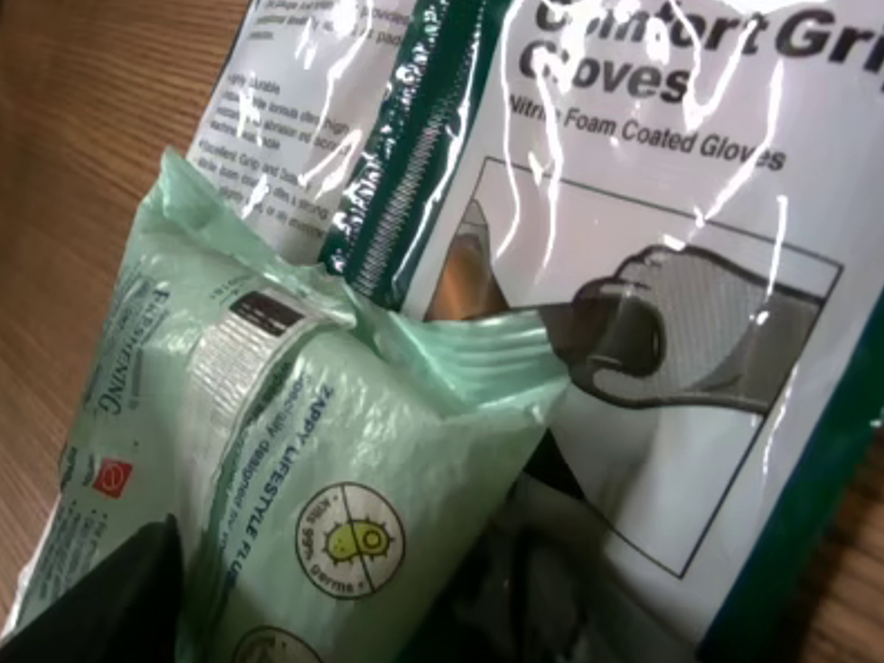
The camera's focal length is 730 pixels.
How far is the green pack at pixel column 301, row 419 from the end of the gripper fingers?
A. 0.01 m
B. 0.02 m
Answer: B
